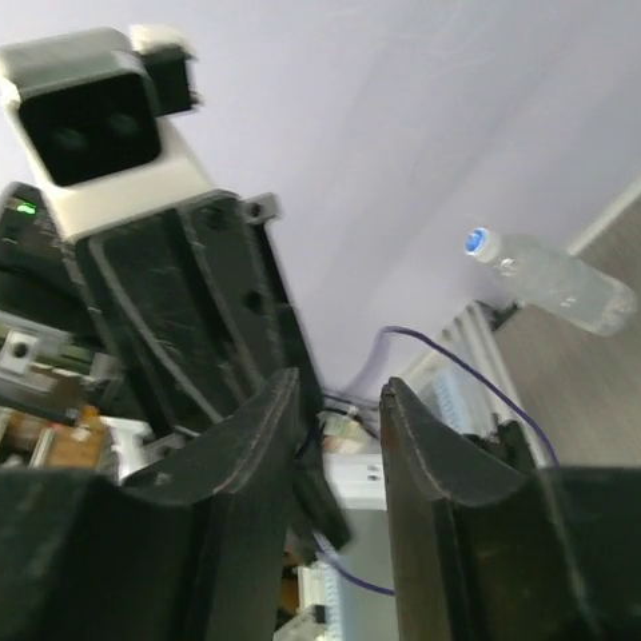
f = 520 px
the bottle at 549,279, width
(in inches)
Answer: 2.4 inches.
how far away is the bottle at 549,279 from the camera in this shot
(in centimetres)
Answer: 52.9 centimetres.
